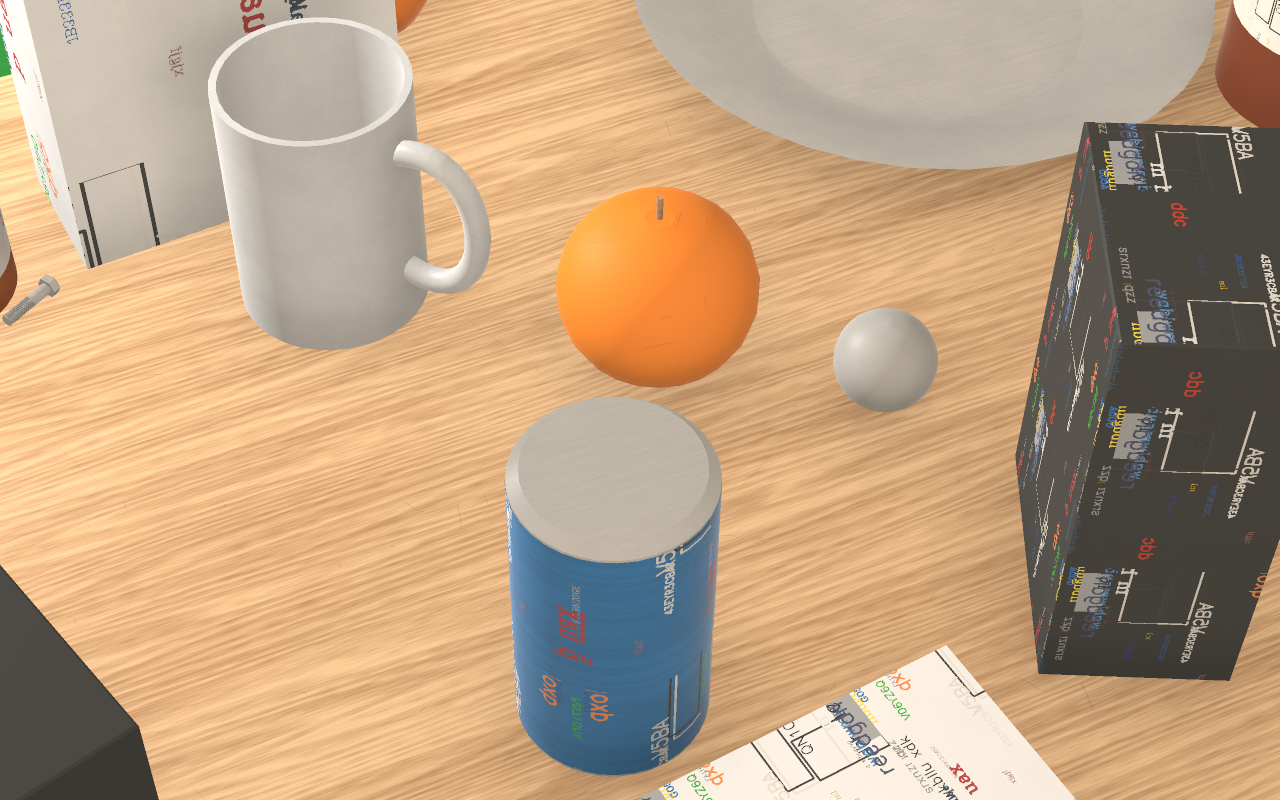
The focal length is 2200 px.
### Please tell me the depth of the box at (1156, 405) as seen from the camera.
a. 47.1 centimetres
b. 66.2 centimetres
b

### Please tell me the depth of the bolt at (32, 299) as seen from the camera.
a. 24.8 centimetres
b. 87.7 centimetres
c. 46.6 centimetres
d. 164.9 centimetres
b

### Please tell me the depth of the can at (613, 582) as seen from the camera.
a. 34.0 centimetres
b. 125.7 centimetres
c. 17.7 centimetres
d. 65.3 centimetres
d

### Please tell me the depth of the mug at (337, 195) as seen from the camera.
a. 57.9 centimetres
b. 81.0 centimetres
b

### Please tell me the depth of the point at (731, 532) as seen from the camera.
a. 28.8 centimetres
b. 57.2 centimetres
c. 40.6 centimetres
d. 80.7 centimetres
d

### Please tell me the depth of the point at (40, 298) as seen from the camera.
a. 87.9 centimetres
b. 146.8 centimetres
a

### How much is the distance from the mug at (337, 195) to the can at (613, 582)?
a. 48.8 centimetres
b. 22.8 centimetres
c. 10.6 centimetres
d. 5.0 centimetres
b

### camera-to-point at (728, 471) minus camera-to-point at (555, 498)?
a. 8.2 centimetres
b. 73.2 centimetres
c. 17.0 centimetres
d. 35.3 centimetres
c

